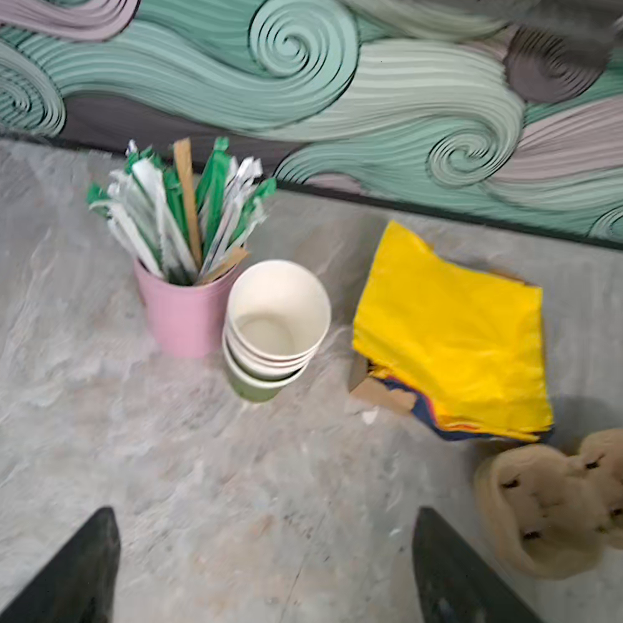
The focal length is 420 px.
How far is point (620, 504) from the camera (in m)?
0.473
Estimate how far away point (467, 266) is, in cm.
63.4
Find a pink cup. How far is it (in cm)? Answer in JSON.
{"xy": [184, 310], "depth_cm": 40.4}
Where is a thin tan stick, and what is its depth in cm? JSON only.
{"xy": [184, 143], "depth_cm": 36.3}
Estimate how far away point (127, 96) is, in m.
0.588
